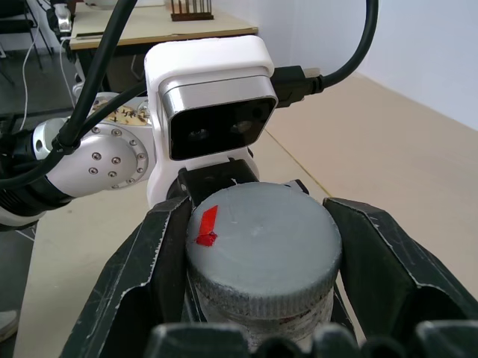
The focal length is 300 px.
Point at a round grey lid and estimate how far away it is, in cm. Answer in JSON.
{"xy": [264, 244], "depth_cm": 8.7}
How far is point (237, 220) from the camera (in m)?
0.095
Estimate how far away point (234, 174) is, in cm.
15.1
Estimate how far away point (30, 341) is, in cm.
27.1
